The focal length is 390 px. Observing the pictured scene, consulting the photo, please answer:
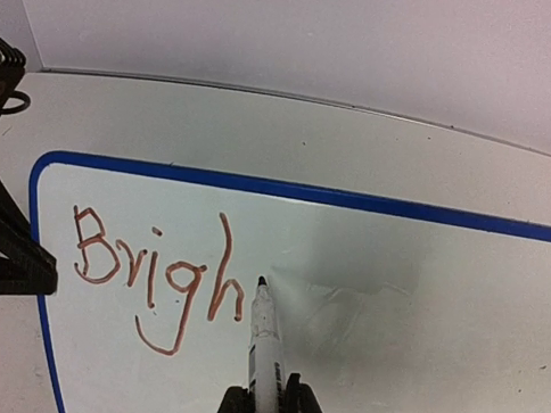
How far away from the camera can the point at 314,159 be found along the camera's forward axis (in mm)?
466

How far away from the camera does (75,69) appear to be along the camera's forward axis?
755 millimetres

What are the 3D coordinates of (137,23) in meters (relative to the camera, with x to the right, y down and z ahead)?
(-0.245, -0.327, 0.618)

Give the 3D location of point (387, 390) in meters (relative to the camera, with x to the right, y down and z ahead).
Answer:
(0.051, 0.084, 0.160)

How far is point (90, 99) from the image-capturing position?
0.601 meters

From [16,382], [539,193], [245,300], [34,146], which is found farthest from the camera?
[34,146]

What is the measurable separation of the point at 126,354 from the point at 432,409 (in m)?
0.158

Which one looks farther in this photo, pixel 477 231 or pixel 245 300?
pixel 245 300

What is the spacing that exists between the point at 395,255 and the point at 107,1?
695 millimetres

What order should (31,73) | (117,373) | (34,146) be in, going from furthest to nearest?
(31,73) > (34,146) > (117,373)

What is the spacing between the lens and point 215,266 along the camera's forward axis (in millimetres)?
169

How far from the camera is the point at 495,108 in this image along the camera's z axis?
0.499 meters

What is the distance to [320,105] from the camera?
553 mm

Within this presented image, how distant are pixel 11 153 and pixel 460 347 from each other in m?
0.617

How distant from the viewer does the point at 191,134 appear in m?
0.511

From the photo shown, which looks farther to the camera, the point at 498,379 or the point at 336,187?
the point at 336,187

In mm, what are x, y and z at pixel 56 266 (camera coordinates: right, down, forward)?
(-119, 33, 189)

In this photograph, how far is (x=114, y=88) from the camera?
625 mm

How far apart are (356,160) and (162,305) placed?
1.117 ft

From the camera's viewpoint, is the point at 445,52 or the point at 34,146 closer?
the point at 445,52

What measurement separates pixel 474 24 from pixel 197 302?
48.3cm

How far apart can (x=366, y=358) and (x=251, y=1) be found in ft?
1.721

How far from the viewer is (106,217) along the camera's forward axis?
0.175m
